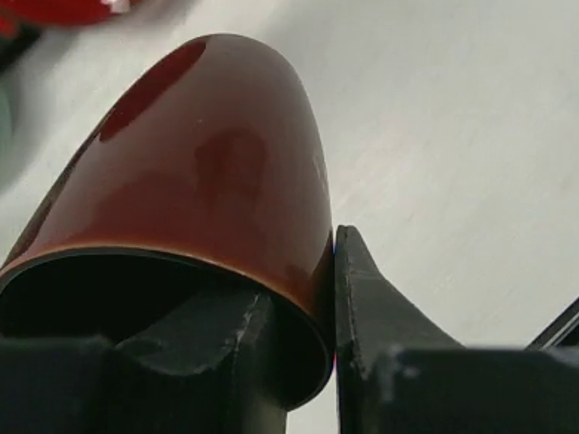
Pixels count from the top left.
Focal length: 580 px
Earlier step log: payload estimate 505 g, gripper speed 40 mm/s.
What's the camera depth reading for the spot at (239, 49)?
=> 171 millimeters
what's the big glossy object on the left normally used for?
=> Holding drinks
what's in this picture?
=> A glossy reddish-brown cup is tilted at a dark gripper's fingers above a pale surface, with parts of other objects at the edges.
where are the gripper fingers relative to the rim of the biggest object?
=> One finger is inside the rim and the other is next to it on the outside.
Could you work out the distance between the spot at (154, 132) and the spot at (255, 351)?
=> 62 millimeters
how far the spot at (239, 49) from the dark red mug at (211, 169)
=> 65 millimeters
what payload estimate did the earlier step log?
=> The payload estimate was 505 g.
